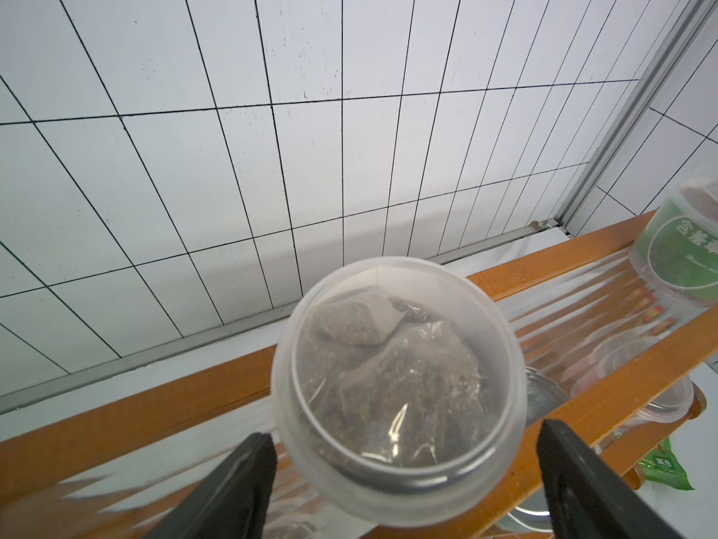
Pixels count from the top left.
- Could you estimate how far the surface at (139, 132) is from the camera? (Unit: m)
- 0.271 meters
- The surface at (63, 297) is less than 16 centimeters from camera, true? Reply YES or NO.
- NO
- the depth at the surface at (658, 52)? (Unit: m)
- 0.464 meters
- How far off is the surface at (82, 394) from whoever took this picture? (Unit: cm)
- 40.8 centimeters
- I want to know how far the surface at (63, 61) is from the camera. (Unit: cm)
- 22.7 centimeters
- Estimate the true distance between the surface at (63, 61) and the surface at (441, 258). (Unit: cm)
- 54.5 centimeters
